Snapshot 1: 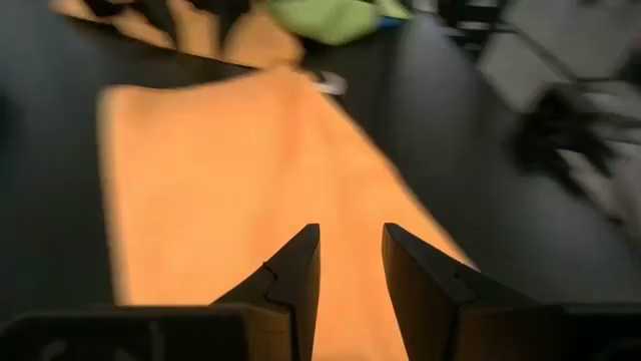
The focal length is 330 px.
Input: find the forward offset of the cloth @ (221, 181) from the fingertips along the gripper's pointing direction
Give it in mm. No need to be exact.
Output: 137
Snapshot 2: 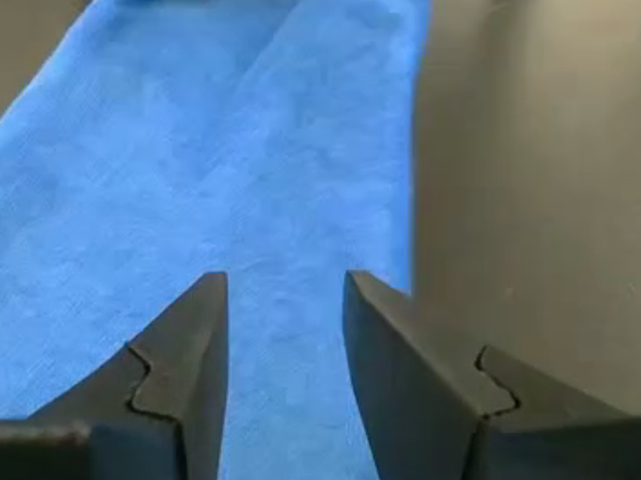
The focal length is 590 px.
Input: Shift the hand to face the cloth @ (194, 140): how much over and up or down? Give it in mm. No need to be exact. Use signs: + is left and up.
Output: (24, 7)
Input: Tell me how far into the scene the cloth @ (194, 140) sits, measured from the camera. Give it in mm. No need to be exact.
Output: 196
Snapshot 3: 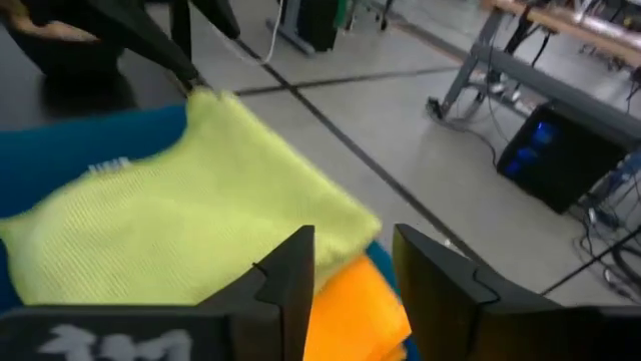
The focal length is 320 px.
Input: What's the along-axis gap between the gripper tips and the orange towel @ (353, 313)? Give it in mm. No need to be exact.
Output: 39
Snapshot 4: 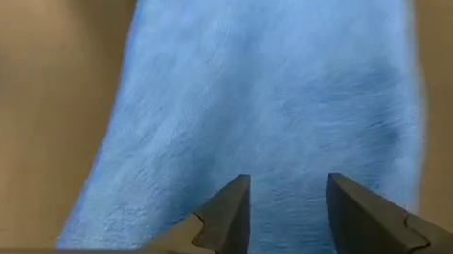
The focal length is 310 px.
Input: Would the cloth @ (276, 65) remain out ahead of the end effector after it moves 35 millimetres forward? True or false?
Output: true
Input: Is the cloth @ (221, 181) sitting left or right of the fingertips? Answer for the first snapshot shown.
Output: left
